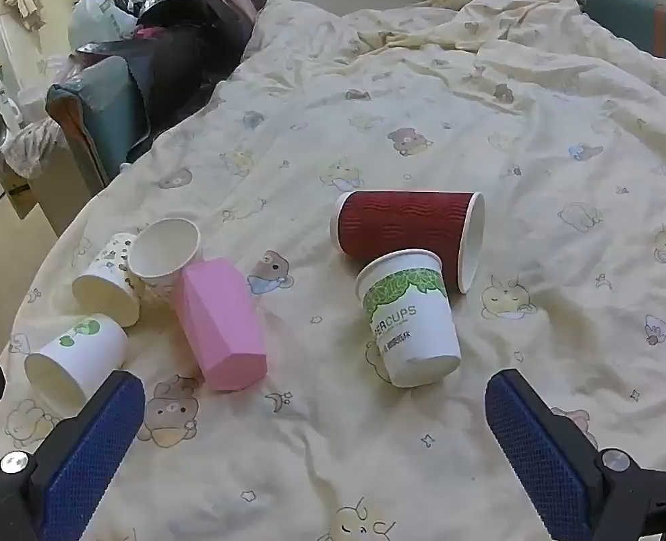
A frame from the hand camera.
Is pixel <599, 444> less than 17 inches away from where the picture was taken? yes
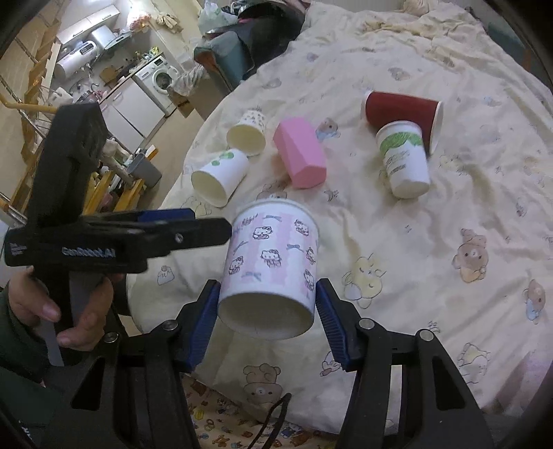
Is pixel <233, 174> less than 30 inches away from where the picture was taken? yes
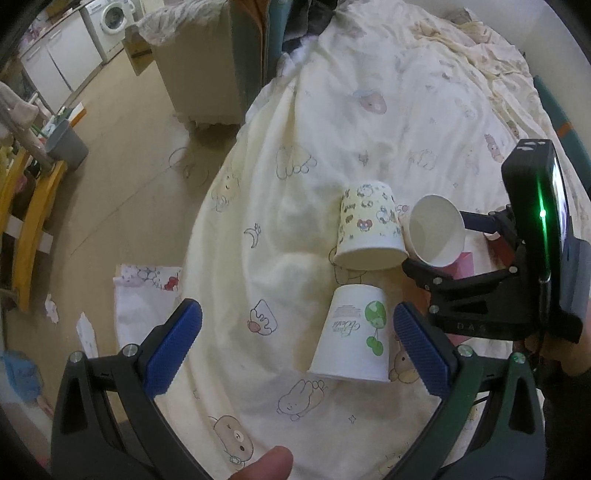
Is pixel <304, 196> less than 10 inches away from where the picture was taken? yes
